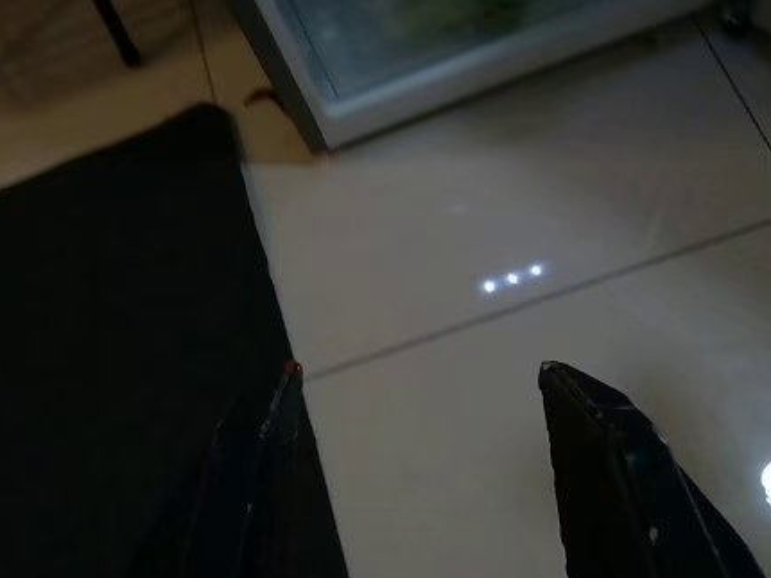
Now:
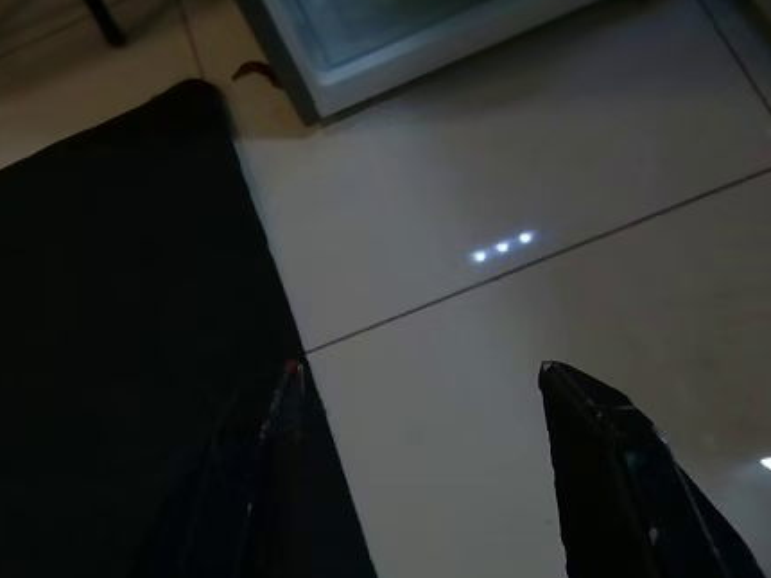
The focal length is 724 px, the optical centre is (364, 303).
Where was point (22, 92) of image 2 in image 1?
[39, 108]
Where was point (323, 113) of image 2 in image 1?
[330, 143]
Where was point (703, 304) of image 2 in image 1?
[702, 351]
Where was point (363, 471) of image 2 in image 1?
[350, 502]
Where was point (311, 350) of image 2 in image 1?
[306, 378]
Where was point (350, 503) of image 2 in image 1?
[336, 535]
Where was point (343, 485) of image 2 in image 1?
[330, 516]
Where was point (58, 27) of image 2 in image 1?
[78, 46]
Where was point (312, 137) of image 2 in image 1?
[319, 165]
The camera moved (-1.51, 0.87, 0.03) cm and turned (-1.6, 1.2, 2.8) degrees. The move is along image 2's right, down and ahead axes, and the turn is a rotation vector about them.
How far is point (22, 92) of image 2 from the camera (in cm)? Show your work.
In image 1: (39, 108)
Lens distortion: small
Corrected for the turn = (39, 108) rotated by (1.6, -1.2, -2.8) degrees = (8, 101)
Parallax in x = 8 - 22 = -14 px
Pixels from centre = 8 - 364 = -356 px
Depth = (focal length * move right - pixels from centre * move ahead) / parallax = (724 * (-1.51) - (-356) * 0.03) / (-14) = (-1093.24 - (-10.68)) / (-14) = -1082.56 / (-14) = 77.3 cm
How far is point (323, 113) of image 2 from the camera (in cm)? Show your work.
In image 1: (330, 143)
Lens distortion: small
Corrected for the turn = (330, 143) rotated by (1.6, -1.2, -2.8) degrees = (306, 124)
Parallax in x = 306 - 323 = -17 px
Pixels from centre = 306 - 364 = -58 px
Depth = (focal length * move right - pixels from centre * move ahead) / parallax = (724 * (-1.51) - (-58) * 0.03) / (-17) = (-1093.24 - (-1.74)) / (-17) = -1091.5 / (-17) = 64.2 cm
